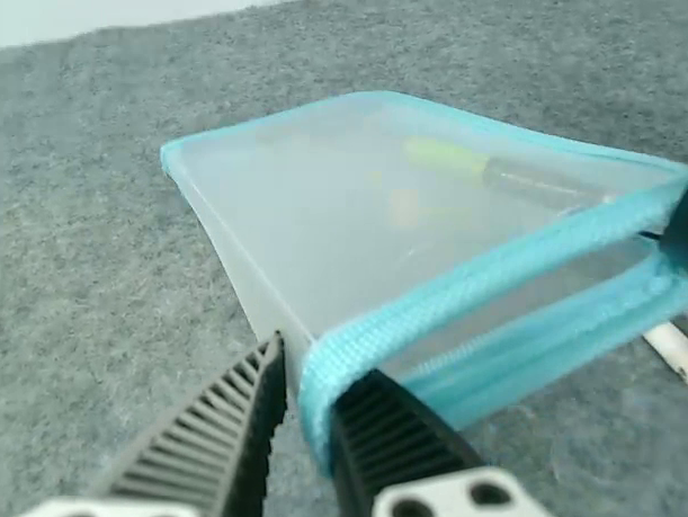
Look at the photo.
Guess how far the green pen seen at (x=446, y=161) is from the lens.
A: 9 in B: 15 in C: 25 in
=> A
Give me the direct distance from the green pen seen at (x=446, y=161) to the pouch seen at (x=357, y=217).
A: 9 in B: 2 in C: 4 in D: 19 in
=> B
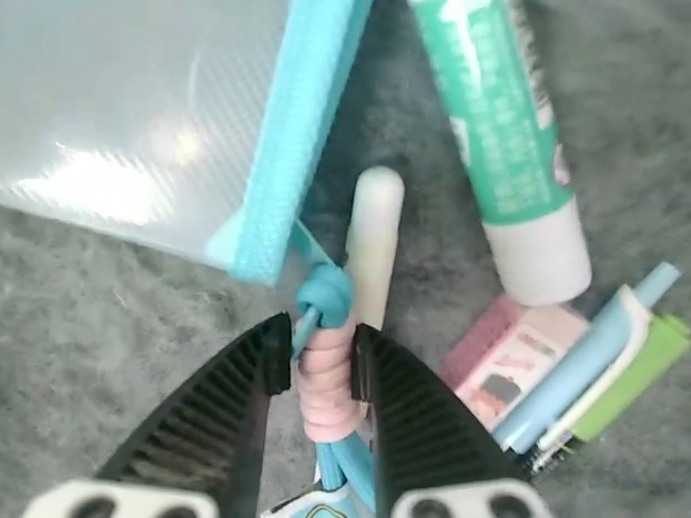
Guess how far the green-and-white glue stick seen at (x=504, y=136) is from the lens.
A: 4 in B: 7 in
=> A
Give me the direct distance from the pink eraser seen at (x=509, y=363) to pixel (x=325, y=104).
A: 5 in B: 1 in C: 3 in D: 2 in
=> C
